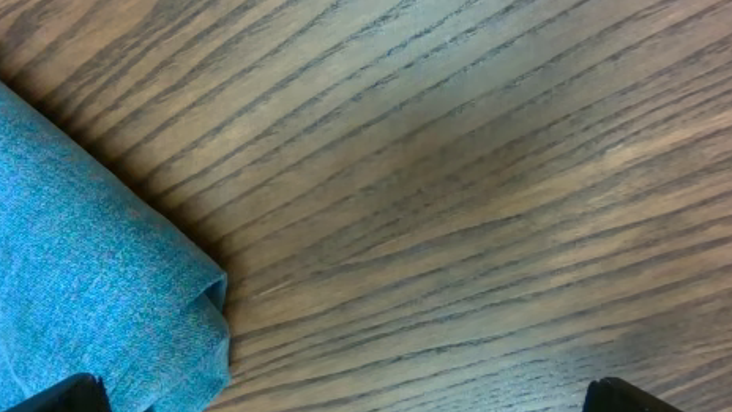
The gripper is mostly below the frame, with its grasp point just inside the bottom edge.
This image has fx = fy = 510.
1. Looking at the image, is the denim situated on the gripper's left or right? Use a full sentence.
Aligning the TCP with the denim requires a shift to the left.
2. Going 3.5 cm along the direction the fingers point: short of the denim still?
yes
